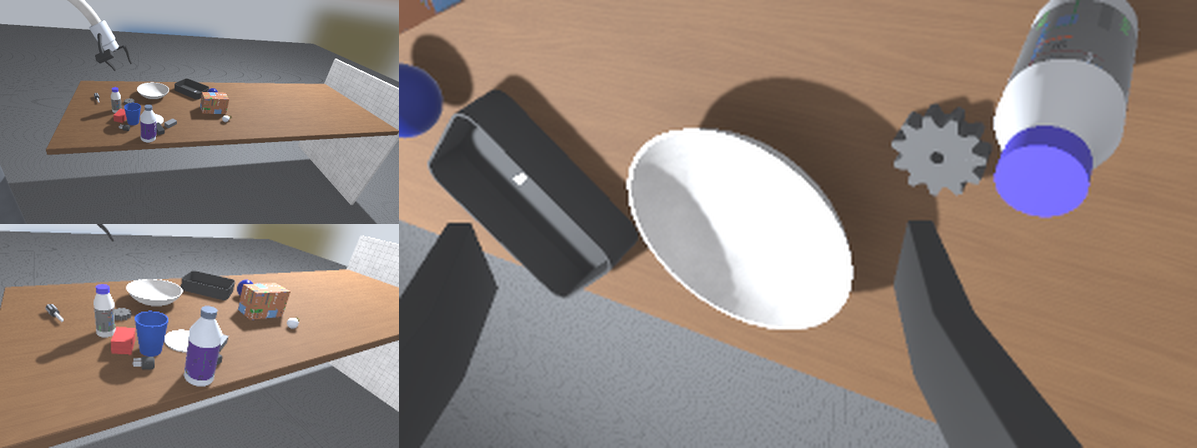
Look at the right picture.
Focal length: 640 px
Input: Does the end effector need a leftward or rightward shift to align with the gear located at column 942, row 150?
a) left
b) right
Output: b
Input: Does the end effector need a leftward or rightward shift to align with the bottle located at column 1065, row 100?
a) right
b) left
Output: a
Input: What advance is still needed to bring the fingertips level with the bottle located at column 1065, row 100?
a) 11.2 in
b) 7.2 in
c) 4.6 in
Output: c
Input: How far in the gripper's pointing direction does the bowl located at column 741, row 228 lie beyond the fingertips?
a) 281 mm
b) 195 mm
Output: a
